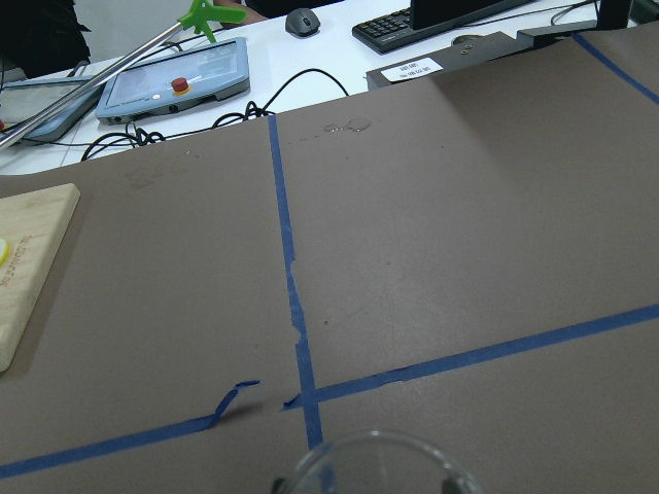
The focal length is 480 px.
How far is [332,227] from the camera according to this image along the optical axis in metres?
0.434

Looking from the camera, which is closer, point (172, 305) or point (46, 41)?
point (172, 305)

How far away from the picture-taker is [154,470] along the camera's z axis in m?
0.300

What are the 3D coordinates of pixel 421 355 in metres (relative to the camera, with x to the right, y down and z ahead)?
(0.062, 0.075, 0.326)

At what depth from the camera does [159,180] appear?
0.542 m

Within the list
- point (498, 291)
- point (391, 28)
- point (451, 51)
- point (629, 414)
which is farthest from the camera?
point (391, 28)

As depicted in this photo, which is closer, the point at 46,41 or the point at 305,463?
the point at 305,463

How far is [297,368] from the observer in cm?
33.5

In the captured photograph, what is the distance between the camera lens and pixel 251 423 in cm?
31.2

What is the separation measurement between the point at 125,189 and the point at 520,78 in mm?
478

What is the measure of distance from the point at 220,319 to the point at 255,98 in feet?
1.973

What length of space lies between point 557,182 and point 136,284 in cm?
38.7

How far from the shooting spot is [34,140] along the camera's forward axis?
0.889 meters

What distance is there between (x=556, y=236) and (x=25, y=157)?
2.955 feet

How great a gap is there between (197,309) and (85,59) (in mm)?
1217

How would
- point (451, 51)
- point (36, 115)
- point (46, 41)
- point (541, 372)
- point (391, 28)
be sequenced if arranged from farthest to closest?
point (46, 41), point (391, 28), point (36, 115), point (451, 51), point (541, 372)

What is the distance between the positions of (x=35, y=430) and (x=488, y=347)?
1.056ft

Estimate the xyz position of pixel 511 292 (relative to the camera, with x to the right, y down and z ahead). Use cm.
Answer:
(13.2, 3.5, 34.9)

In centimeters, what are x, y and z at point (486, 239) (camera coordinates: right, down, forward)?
(12.8, -0.5, 39.2)

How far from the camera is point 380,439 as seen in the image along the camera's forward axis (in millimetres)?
274

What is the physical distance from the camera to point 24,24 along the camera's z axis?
1.268 m

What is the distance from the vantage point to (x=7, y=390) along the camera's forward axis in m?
0.365
